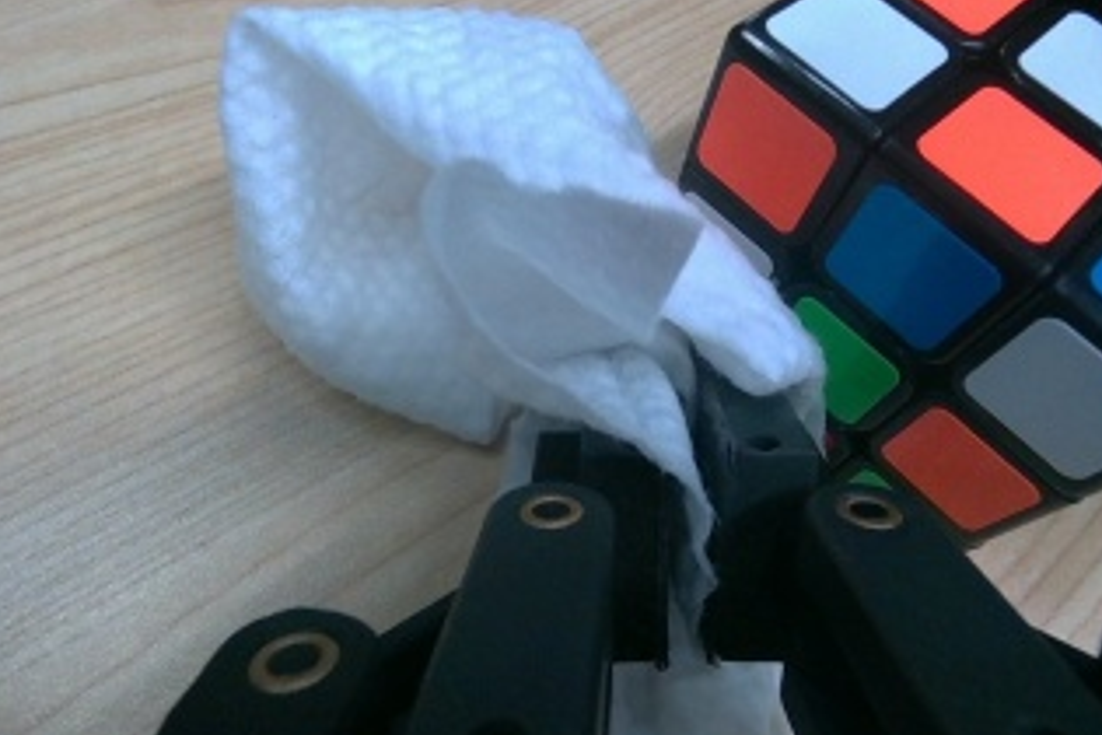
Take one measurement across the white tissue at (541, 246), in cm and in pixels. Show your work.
Actual size ≈ 6.8 cm
Endpoints: (223, 111), (819, 364)
Apparent size = √((819 - 223)² + (364 - 111)²) = 647 px
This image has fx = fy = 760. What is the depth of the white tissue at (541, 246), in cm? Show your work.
Distance = focal length × actual size / apparent size = 760 × 6.8 / 647 = 8.0 cm
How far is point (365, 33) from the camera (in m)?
0.076
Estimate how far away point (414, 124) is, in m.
0.074
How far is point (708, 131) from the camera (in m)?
0.075
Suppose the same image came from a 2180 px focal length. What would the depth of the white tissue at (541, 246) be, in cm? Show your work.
Distance = focal length × actual size / apparent size = 2180 × 6.8 / 647 = 22.9 cm
